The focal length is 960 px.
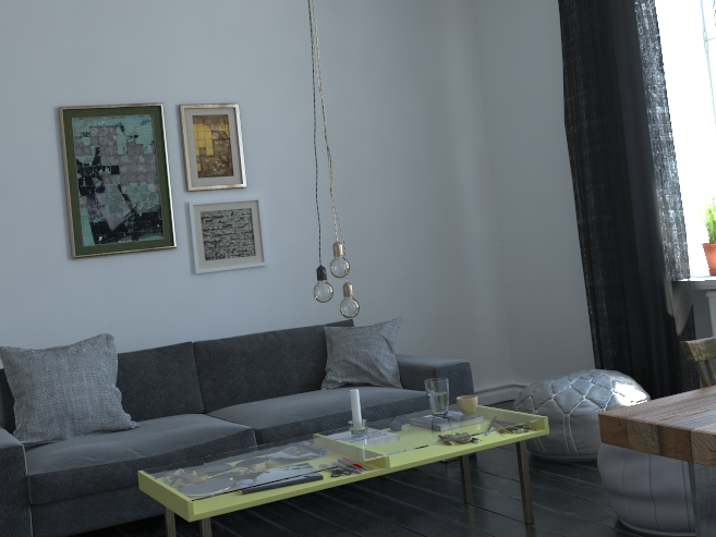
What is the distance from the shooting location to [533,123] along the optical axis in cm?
594

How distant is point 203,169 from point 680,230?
8.70ft

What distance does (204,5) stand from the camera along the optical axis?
5545 mm

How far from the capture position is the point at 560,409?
14.8 feet

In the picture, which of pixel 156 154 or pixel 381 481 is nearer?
pixel 381 481

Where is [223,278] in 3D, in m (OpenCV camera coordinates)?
(-0.76, 0.05, 5.56)

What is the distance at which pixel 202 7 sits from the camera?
18.2 feet

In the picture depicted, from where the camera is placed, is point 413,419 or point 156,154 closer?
point 156,154

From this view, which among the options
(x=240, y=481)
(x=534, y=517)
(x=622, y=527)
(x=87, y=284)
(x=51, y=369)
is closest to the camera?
(x=622, y=527)

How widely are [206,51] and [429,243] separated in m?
1.85

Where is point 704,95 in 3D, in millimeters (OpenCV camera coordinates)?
(1941, -968, 5219)

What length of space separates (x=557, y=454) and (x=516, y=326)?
1856 mm

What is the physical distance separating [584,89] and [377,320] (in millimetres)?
1900

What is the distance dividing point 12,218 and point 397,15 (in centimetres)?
267

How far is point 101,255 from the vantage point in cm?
524

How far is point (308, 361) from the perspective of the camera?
531 centimetres

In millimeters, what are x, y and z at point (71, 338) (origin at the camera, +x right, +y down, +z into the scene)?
(-1500, 360, 5185)

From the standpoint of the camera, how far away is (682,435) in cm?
181

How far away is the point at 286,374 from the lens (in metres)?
5.23

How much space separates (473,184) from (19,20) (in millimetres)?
2942

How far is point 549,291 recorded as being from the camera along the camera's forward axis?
5.99 m

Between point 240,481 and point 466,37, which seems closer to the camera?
point 466,37

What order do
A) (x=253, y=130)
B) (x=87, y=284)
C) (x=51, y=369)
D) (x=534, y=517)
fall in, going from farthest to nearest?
1. (x=253, y=130)
2. (x=87, y=284)
3. (x=51, y=369)
4. (x=534, y=517)
